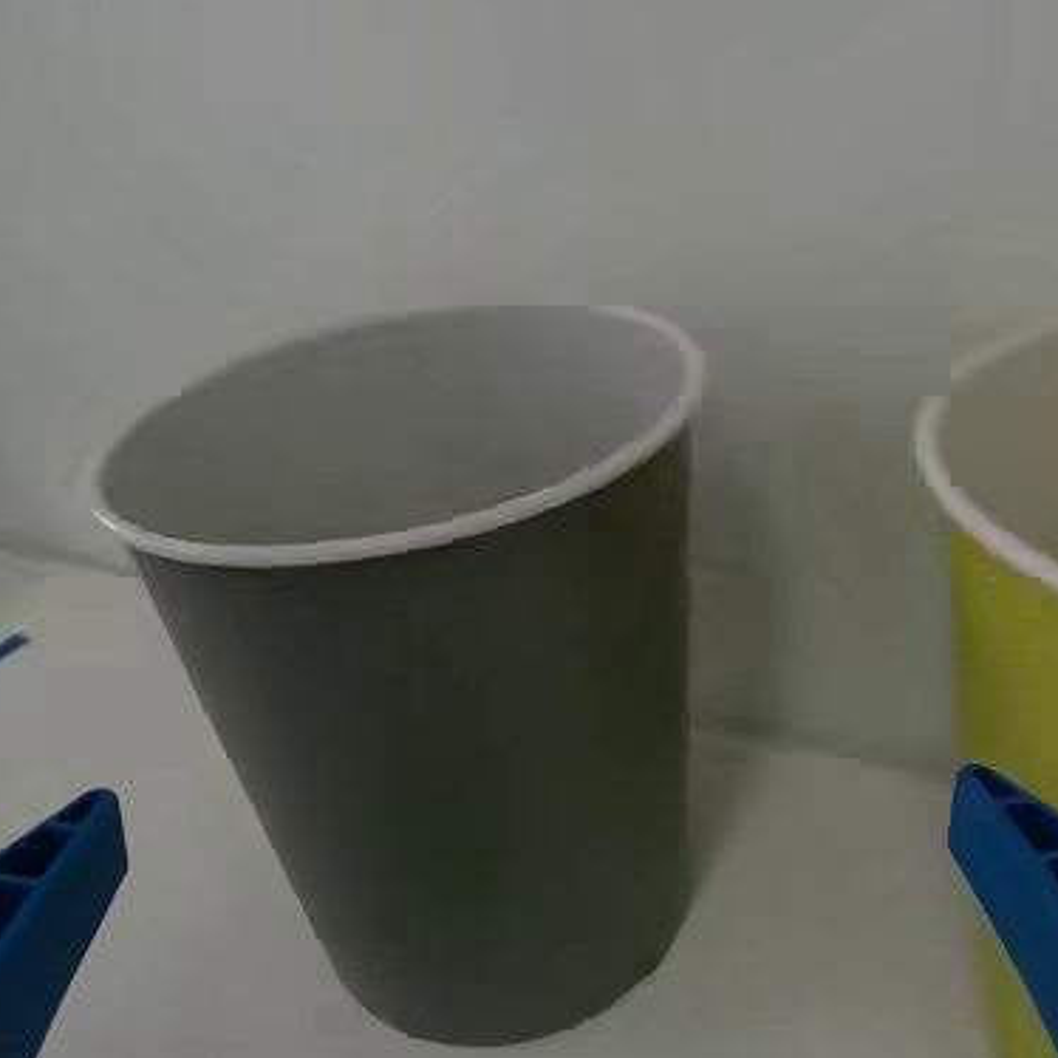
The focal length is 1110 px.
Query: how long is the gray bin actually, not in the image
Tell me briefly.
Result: Approximately 27.8cm.
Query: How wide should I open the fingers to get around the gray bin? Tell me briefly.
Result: That'd be about 16.8cm.
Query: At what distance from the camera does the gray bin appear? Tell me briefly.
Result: It's roughly 32.2cm from the lens.
